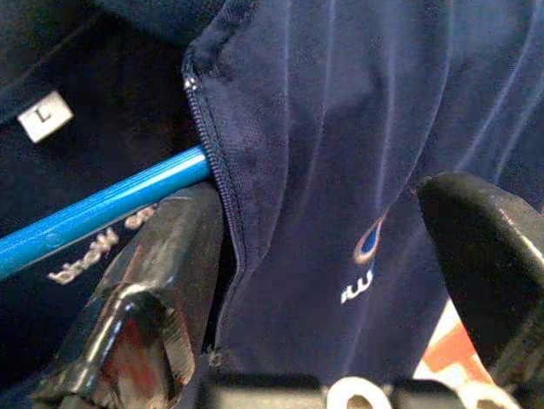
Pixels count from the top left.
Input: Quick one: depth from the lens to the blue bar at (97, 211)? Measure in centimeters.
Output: 8.3 cm
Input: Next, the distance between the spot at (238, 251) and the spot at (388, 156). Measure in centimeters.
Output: 7.5 cm
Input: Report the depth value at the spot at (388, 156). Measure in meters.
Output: 0.136 m
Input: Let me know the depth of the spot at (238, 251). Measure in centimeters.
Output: 9.6 cm
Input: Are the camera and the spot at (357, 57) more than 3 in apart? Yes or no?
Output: yes
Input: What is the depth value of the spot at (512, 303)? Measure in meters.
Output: 0.065 m
